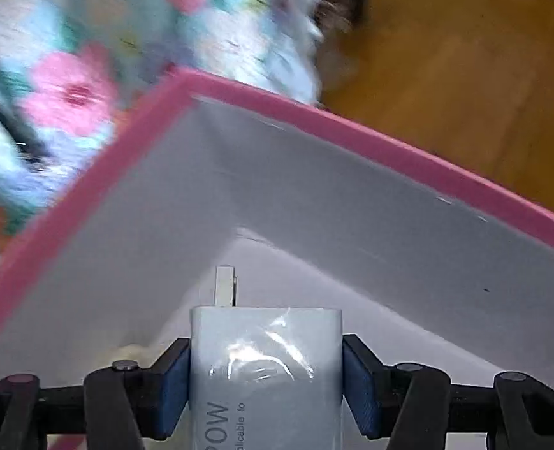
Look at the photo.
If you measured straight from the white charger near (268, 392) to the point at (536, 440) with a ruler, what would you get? Somewhere around 8 cm.
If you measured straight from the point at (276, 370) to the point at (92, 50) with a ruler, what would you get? Somewhere around 62 cm.
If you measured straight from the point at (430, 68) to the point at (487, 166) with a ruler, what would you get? Somewhere around 38 cm.
